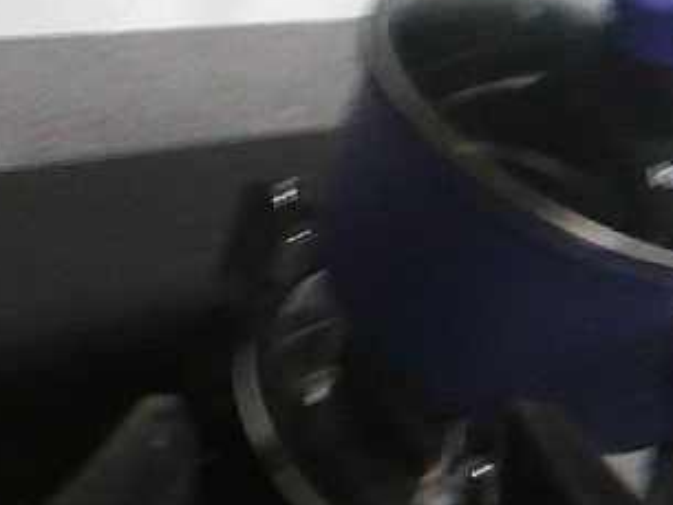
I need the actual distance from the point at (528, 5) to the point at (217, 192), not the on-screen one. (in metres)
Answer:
0.178 m.
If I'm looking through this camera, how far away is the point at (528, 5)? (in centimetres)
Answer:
37.1 cm.
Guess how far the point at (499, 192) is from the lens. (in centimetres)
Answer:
29.0 cm.
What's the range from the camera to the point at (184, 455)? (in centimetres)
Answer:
10.7 cm.
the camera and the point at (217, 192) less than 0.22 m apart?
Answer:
No.
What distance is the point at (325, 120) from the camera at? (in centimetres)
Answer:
55.3 cm.
